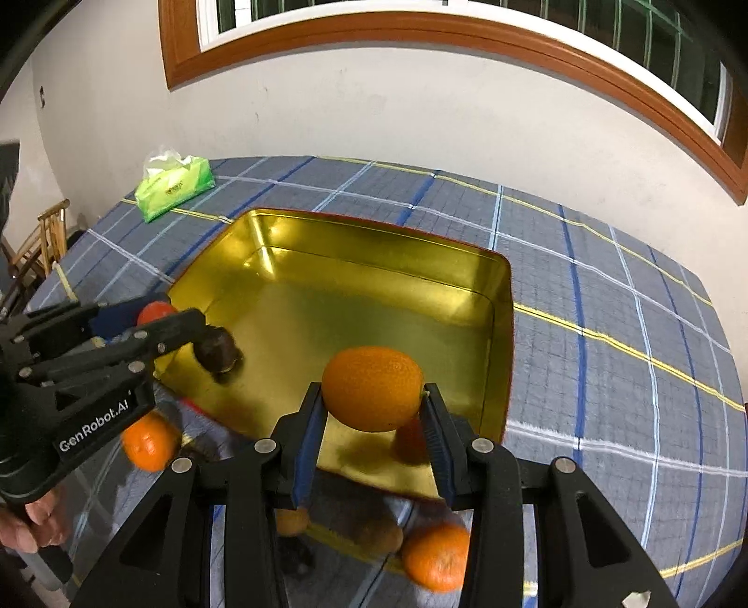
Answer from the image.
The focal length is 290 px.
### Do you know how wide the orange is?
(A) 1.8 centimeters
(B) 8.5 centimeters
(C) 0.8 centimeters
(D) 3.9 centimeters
(D)

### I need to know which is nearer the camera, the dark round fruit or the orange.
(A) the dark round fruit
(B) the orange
(B)

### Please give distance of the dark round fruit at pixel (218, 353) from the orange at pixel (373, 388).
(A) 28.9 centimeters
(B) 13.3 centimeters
(B)

